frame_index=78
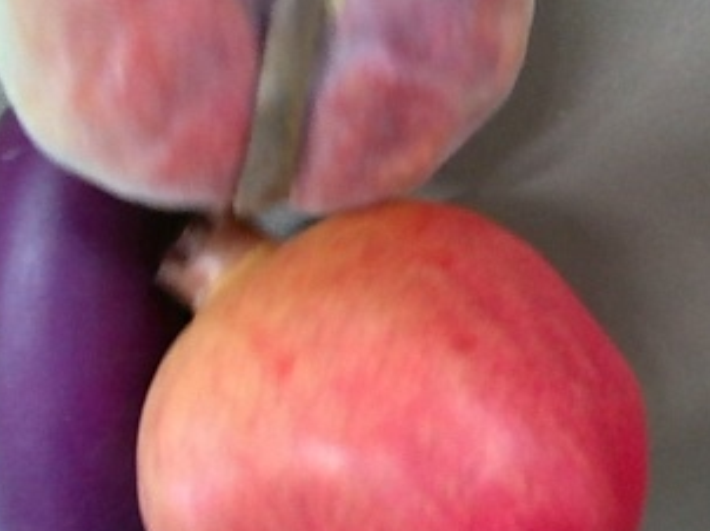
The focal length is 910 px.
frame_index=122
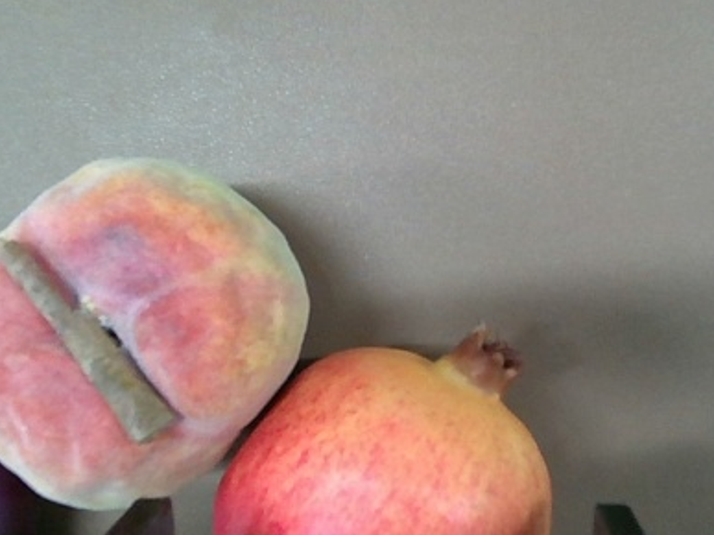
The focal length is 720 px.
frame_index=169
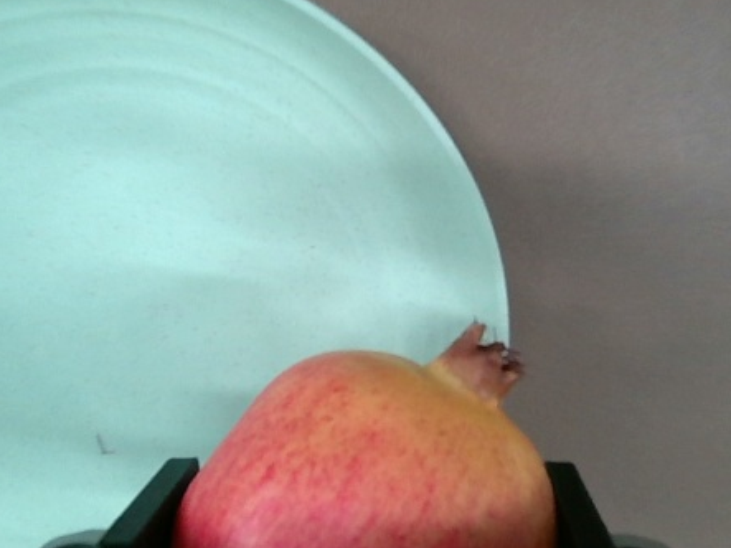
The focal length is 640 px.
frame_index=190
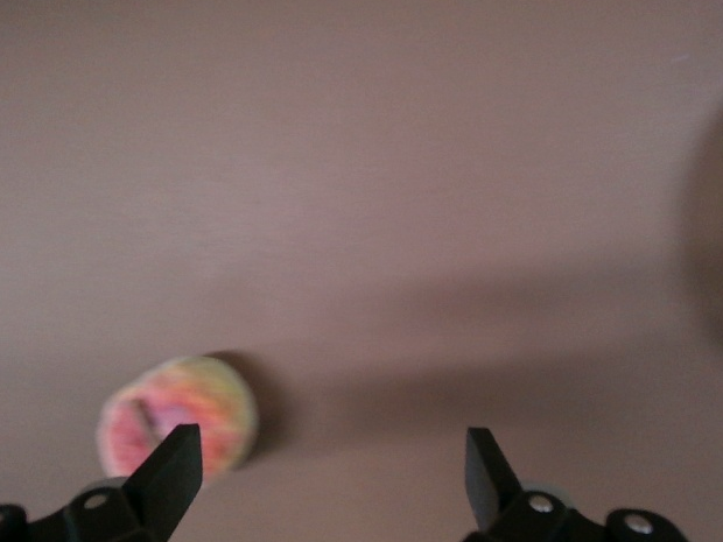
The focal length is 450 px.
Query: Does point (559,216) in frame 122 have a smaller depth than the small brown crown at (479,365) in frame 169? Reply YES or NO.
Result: NO
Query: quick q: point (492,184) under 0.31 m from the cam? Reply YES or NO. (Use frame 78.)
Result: YES
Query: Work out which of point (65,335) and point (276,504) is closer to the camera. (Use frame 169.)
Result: point (276,504)
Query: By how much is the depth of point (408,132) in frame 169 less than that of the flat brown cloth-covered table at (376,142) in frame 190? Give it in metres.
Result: 0.091 m
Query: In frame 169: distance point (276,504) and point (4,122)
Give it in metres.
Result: about 0.130 m
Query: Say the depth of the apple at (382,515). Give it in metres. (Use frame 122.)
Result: about 0.144 m
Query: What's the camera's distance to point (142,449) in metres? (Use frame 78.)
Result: about 0.135 m
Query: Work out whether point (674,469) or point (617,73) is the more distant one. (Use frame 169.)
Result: point (674,469)
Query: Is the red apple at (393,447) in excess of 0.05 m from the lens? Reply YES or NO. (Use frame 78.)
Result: YES
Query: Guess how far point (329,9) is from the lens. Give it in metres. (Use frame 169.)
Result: about 0.180 m
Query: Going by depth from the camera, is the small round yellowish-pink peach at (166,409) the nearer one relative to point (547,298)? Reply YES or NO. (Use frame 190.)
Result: YES
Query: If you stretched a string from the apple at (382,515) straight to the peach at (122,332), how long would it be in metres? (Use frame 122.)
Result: about 0.062 m
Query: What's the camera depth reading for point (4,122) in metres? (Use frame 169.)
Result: about 0.178 m
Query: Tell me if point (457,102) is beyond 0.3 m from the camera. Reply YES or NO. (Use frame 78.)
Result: NO
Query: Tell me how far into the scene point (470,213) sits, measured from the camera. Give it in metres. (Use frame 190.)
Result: about 0.265 m
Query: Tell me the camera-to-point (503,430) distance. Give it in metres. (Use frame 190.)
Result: about 0.270 m
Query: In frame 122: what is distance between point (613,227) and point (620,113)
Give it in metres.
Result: about 0.032 m
